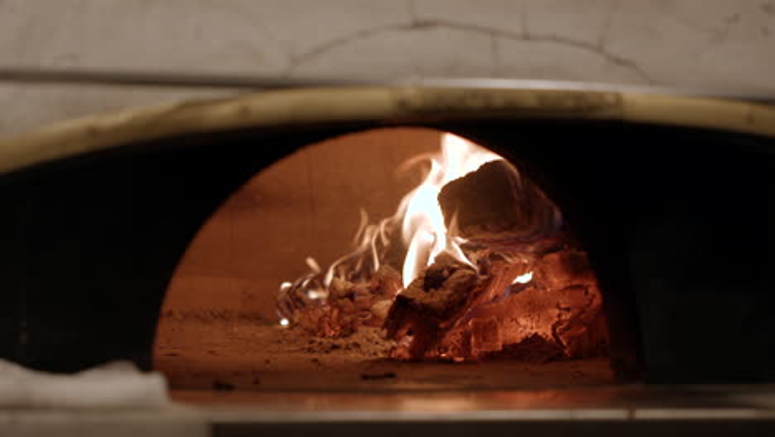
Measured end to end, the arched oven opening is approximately fifty-one centimetres.
